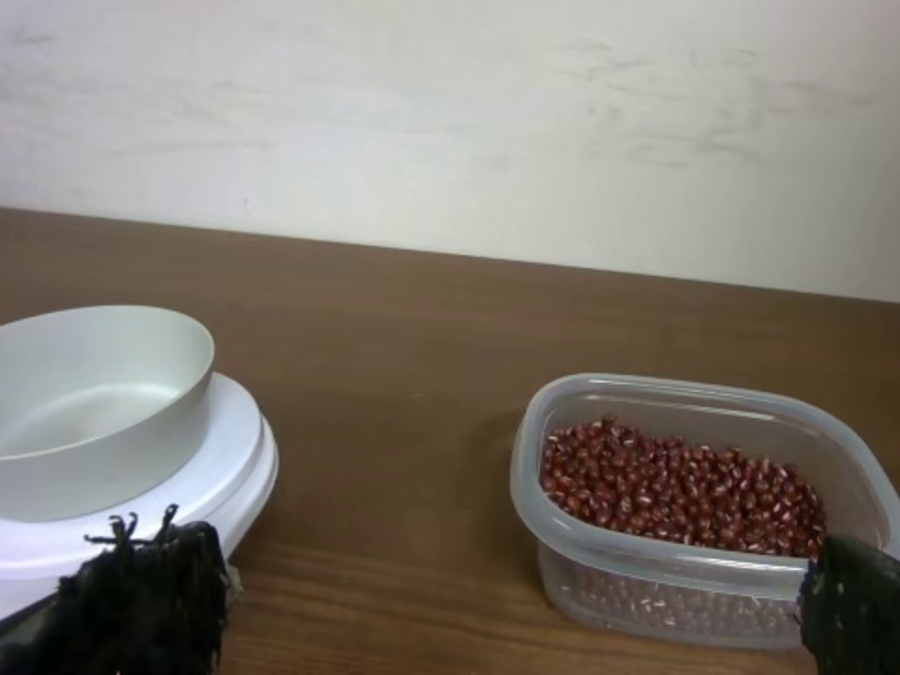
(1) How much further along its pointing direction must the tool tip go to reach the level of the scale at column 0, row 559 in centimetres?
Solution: 10.7 centimetres
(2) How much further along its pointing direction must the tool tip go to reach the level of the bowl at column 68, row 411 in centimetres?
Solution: 19.2 centimetres
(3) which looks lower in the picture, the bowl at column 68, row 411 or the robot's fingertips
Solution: the robot's fingertips
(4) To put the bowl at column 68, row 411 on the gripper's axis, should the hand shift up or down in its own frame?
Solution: down
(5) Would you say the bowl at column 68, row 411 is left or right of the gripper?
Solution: left
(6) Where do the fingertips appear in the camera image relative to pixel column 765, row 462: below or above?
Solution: below
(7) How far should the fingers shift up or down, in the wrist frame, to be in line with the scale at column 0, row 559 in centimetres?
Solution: 10.8 centimetres down
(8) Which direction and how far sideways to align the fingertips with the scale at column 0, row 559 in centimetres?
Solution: 20.8 centimetres to the left
